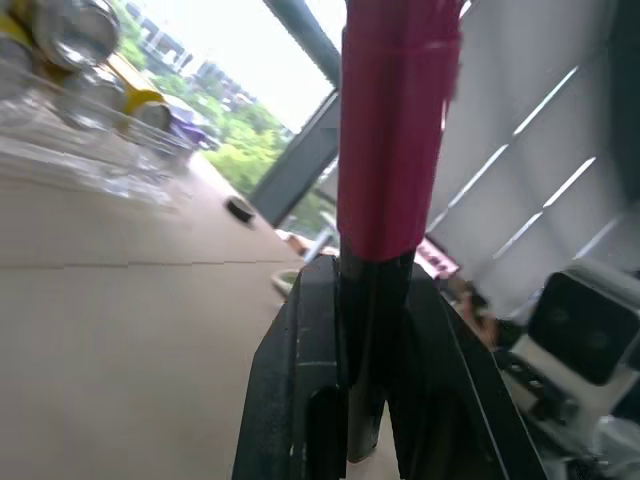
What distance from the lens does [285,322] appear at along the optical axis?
0.070 metres

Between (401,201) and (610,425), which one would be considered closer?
(401,201)

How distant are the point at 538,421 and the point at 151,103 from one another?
1.170ft

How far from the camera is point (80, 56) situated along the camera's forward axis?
268 mm

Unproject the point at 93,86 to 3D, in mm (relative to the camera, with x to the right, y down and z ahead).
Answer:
(-169, -118, 293)

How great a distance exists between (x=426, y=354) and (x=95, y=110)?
32.3 cm

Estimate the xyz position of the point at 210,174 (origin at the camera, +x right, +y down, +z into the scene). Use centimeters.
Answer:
(-18.6, -11.7, 67.7)

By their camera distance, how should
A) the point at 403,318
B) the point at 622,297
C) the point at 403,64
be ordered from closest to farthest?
1. the point at 403,64
2. the point at 403,318
3. the point at 622,297

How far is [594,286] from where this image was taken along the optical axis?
0.562ft

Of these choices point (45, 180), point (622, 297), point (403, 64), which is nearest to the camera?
point (403, 64)

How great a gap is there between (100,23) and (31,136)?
0.091 metres

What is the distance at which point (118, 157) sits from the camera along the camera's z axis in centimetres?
34.5

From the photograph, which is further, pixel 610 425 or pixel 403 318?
pixel 610 425

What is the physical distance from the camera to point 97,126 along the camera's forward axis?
1.012 feet

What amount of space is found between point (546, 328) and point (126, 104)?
0.349 metres

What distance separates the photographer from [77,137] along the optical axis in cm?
29.8

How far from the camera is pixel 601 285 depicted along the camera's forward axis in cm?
17.1

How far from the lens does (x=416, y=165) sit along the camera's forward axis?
0.057 m

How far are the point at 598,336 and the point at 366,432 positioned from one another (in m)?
0.140

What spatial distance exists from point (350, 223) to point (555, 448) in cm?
18.6

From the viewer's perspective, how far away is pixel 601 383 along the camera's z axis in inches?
6.72

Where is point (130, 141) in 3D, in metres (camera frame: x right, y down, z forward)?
(-0.164, -0.089, 0.343)

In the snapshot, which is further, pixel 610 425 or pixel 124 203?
pixel 124 203
